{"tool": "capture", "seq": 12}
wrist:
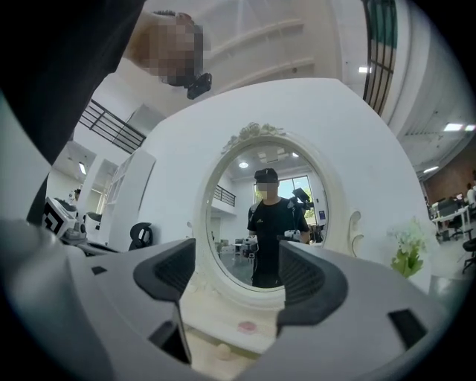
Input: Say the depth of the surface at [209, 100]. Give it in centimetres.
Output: 116.0 cm
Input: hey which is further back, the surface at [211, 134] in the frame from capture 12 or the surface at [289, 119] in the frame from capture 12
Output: the surface at [211, 134] in the frame from capture 12
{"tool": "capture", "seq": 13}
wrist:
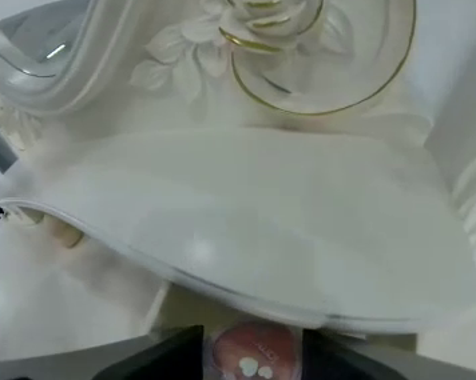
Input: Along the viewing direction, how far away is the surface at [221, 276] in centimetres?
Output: 8.8 cm
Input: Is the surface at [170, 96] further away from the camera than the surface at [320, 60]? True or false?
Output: true
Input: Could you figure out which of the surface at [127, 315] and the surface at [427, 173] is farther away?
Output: the surface at [127, 315]
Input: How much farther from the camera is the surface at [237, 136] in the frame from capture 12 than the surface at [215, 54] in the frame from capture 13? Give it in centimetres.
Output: 38.4 cm
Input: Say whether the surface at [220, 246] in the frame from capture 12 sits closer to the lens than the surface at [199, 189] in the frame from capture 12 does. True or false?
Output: true
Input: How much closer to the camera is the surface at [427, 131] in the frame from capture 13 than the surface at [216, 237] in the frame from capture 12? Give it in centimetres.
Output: 32.1 cm
